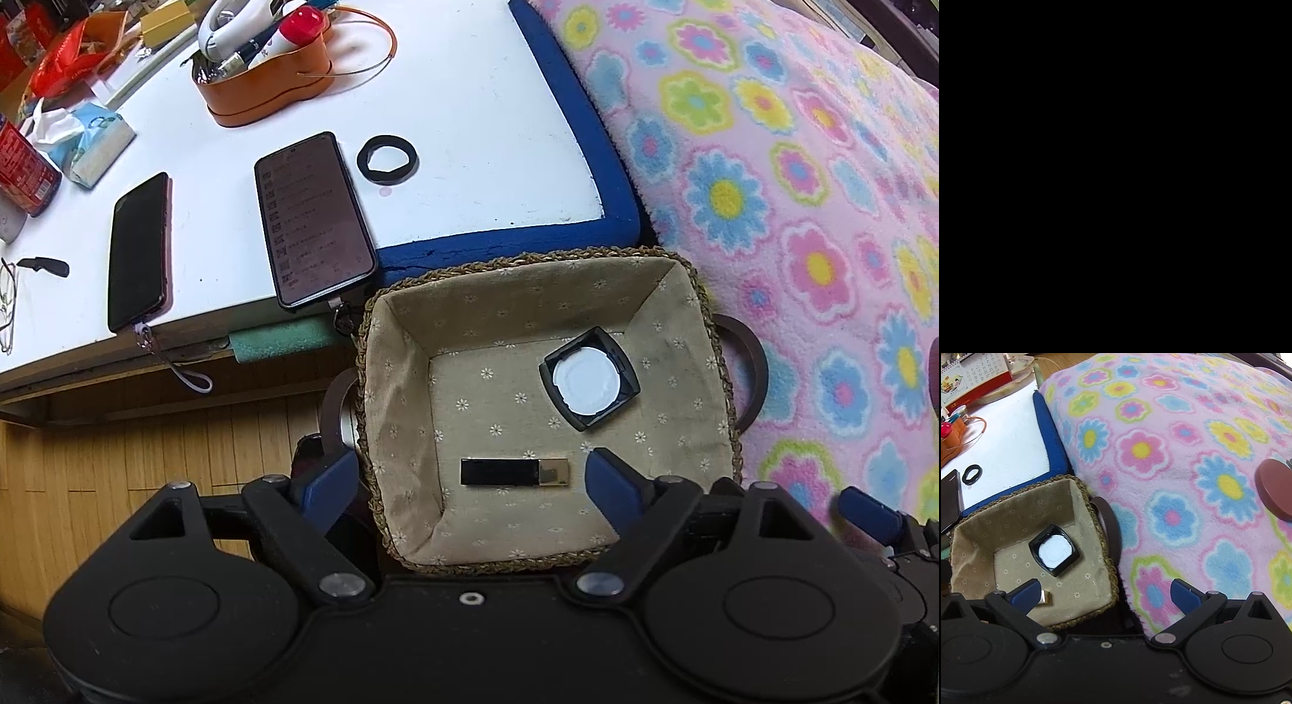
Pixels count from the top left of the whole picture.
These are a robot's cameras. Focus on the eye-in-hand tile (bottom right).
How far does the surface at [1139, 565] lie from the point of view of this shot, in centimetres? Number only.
19.2
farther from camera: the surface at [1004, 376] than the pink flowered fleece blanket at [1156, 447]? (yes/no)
Yes.
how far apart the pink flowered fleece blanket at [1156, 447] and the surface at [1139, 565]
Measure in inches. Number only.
4.9
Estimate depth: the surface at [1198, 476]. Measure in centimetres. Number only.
18.3
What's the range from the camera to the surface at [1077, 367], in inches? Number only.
13.7
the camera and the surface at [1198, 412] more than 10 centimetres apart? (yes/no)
Yes.
